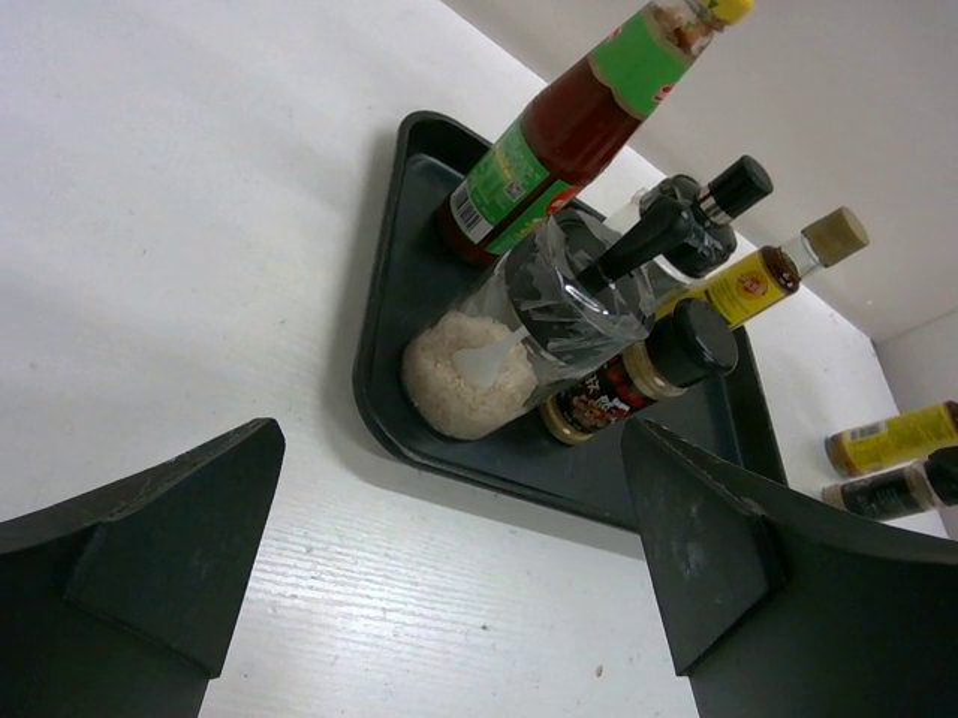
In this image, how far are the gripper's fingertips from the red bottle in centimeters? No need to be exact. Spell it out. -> Twenty centimetres
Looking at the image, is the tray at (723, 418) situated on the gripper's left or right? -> Right
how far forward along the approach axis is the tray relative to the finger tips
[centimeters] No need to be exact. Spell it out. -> Eighteen centimetres
